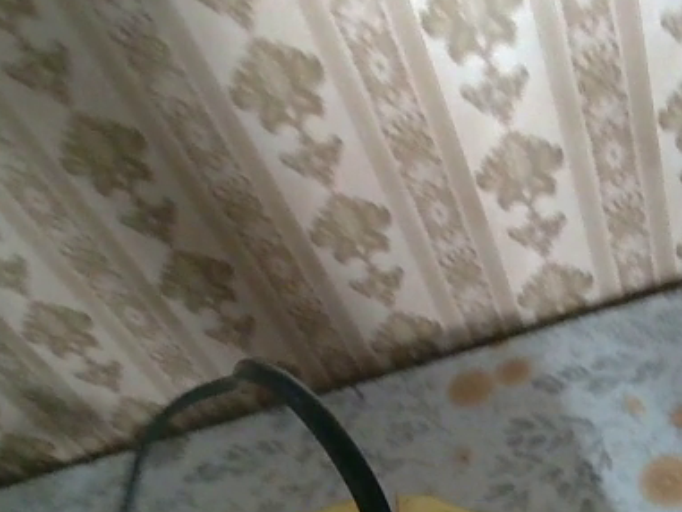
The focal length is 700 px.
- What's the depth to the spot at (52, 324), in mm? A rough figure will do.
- 630 mm
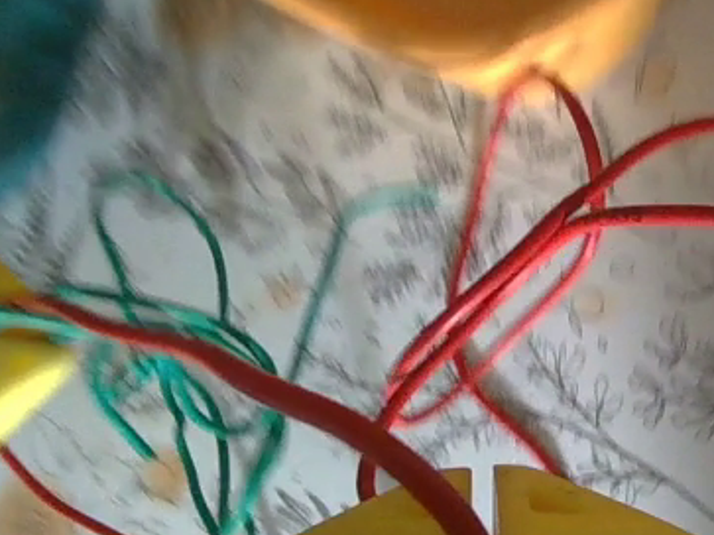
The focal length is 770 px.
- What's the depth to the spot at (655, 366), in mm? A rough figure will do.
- 199 mm
